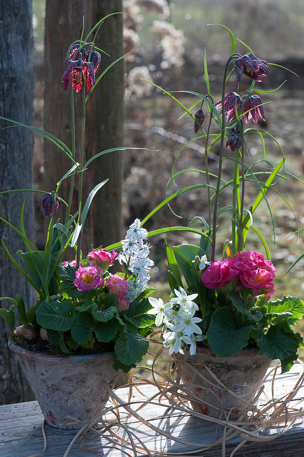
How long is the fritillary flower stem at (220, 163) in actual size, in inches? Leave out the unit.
11.9
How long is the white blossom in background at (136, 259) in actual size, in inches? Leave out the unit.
4.3
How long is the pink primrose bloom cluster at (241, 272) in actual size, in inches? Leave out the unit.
3.9
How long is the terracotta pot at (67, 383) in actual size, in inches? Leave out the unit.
5.9
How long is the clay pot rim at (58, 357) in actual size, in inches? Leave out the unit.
5.6
